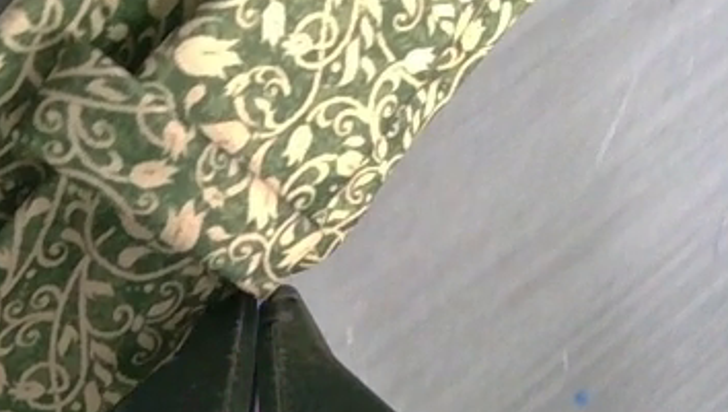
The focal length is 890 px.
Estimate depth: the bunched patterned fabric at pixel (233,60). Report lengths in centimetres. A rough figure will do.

11 centimetres

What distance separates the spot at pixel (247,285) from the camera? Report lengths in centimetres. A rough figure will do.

11 centimetres

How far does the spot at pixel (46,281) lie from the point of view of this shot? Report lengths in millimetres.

111 millimetres

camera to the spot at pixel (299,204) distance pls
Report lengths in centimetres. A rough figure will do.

12 centimetres

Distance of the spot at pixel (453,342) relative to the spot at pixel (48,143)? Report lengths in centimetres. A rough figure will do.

12 centimetres

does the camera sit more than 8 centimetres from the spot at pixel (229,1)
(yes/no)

yes

